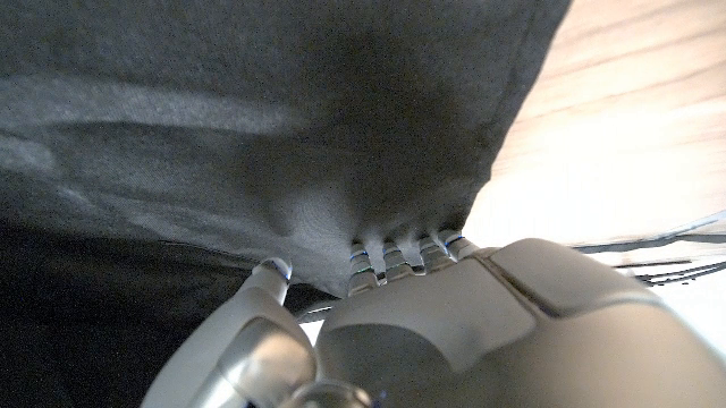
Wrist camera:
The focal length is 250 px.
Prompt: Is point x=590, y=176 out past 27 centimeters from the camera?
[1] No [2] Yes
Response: 1

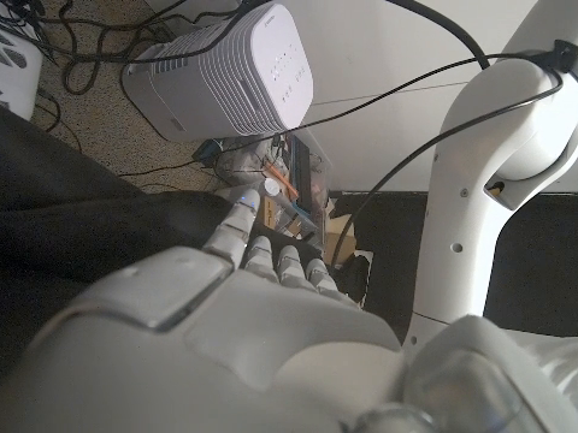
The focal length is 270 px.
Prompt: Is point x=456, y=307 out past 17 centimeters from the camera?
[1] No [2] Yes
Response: 2

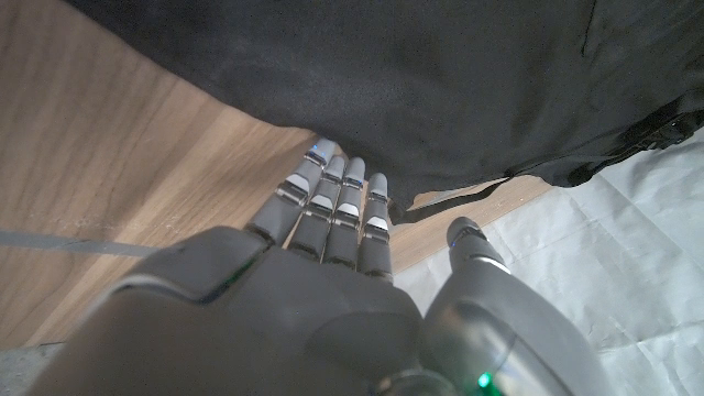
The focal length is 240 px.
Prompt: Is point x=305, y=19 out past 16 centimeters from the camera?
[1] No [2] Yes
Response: 1

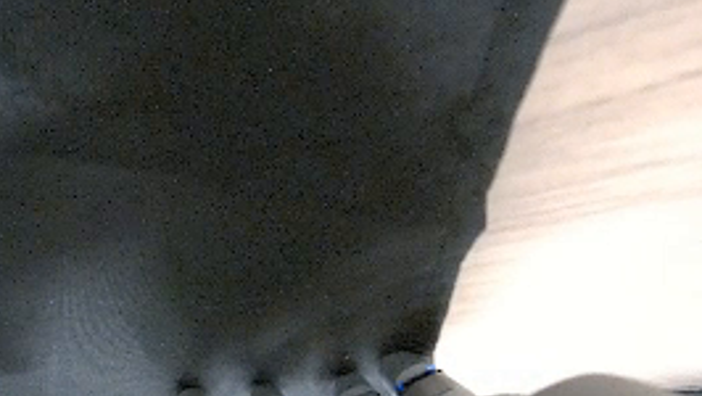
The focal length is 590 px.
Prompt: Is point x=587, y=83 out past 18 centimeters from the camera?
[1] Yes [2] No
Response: 2

